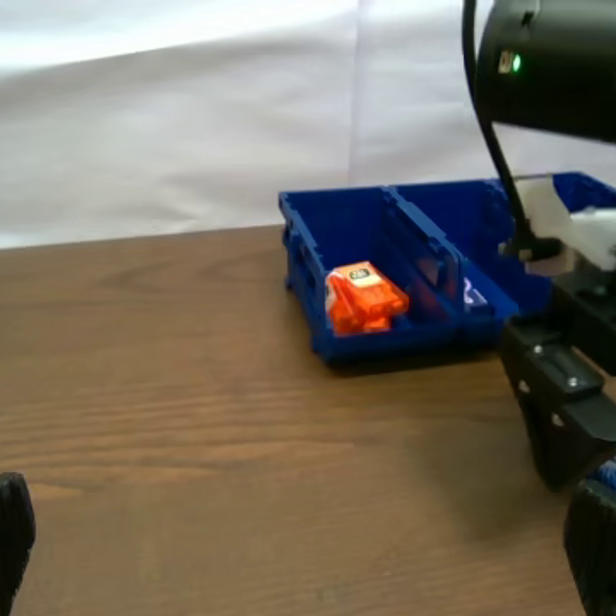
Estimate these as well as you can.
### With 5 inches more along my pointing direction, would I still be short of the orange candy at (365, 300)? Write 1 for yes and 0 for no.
1

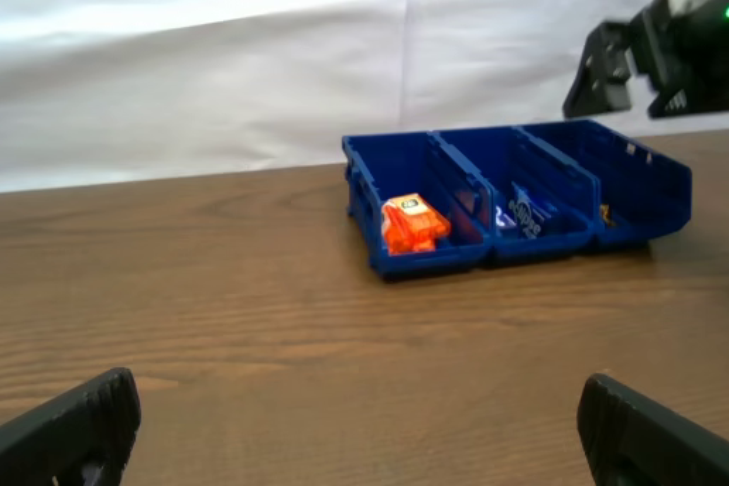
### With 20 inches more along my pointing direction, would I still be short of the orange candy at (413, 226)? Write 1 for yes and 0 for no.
0

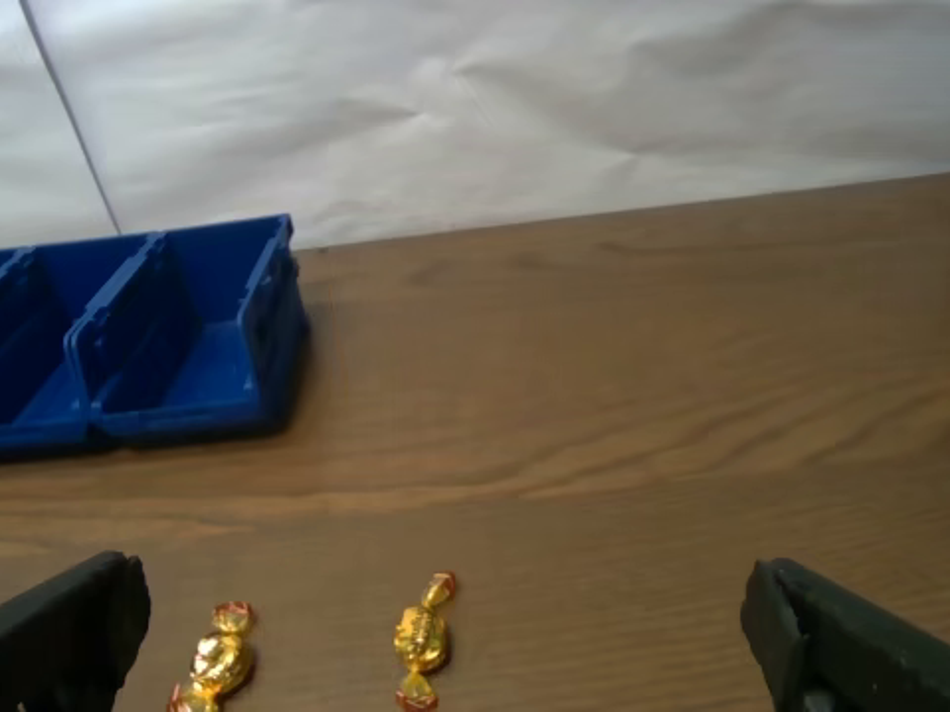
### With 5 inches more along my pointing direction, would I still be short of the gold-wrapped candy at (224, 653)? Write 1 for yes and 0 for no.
0

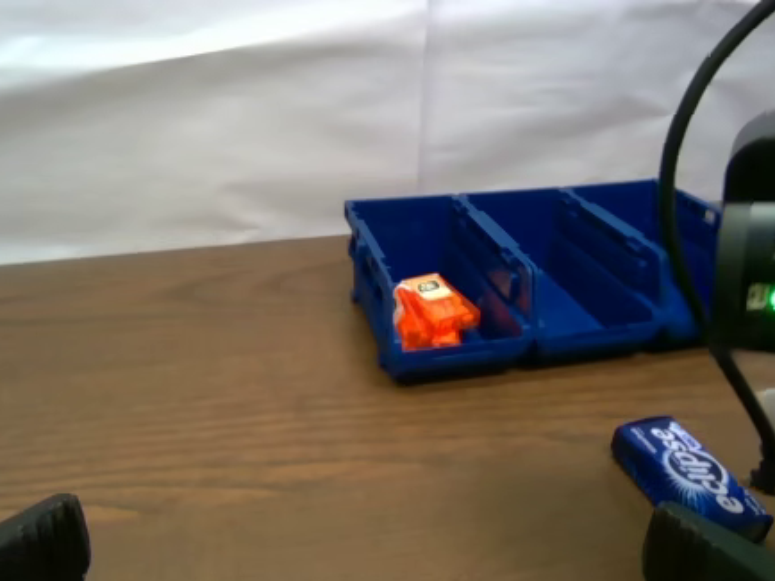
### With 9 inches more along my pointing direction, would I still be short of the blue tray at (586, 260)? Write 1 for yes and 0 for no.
1

